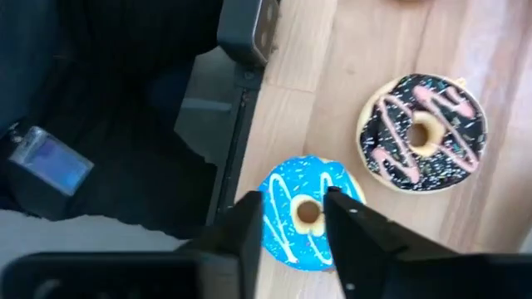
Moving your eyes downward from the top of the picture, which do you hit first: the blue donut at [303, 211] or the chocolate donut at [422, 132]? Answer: The chocolate donut
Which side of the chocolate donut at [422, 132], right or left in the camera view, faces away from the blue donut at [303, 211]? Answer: Right
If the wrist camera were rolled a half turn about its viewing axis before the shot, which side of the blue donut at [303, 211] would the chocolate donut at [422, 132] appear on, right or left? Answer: Left
